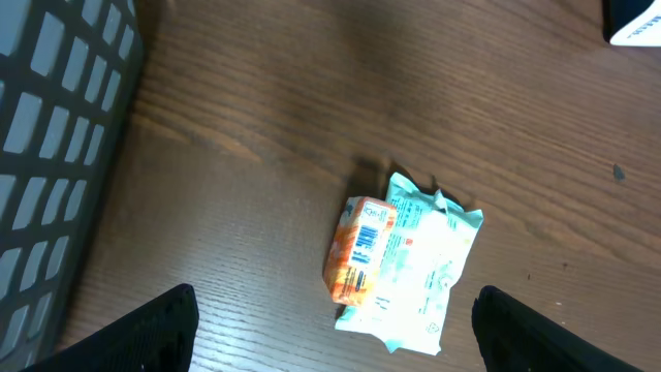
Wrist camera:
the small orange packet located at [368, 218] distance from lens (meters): 0.231
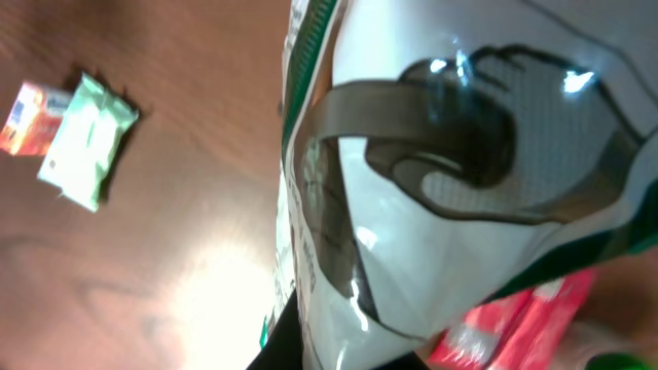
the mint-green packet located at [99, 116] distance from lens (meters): 0.357
